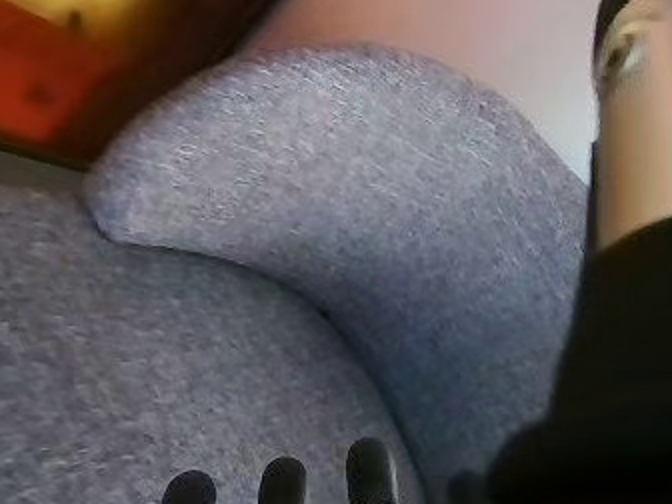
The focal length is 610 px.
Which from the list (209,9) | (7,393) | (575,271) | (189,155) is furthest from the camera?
(209,9)

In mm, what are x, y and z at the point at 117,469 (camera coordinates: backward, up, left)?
(-440, -162, 164)

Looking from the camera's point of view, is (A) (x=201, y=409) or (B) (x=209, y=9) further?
(B) (x=209, y=9)

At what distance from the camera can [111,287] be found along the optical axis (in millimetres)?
564

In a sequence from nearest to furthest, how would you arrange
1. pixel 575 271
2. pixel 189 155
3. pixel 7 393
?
pixel 7 393 < pixel 189 155 < pixel 575 271

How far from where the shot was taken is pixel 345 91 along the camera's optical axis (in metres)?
0.679

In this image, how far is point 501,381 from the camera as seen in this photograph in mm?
813

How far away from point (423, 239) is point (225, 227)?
0.916 ft

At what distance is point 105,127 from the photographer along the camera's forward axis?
1.308m

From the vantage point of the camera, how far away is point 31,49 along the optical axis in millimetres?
1089

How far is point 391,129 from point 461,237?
18.9 centimetres

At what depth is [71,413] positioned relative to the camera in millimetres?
443

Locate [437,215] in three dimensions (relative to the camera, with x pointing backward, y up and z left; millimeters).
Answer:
(-830, 48, -134)

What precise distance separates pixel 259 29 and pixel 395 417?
841 mm

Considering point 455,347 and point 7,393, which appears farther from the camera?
point 455,347

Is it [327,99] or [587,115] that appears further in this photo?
[587,115]

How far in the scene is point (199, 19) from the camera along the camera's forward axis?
3.985 feet

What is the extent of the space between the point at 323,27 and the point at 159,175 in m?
0.712

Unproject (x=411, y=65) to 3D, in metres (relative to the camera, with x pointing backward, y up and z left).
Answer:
(-0.740, 0.213, -0.086)

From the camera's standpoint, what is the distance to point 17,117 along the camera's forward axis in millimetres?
1183

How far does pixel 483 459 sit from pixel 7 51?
3.281 ft

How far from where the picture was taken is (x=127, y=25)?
3.768ft

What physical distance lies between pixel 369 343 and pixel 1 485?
1.876 ft
